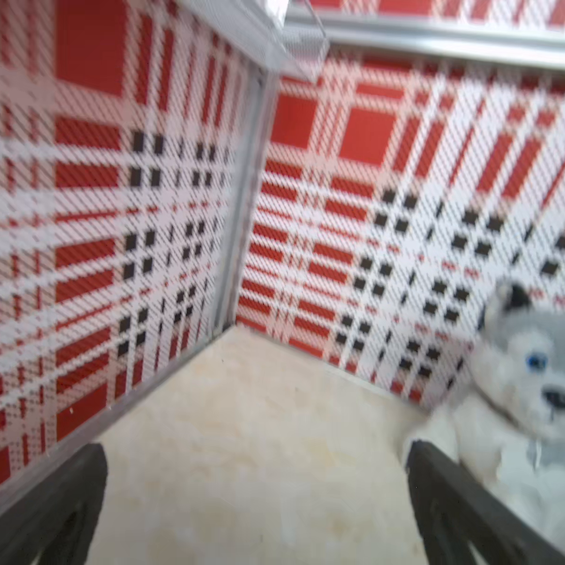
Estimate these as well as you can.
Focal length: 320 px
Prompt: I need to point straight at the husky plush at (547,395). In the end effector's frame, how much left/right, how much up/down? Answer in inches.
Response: The alignment correction needed for the husky plush at (547,395) in the gripper's own frame is 9.5 inches to the right and 4.4 inches down.

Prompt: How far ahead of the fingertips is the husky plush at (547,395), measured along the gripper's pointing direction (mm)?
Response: The husky plush at (547,395) is 131 millimeters ahead.

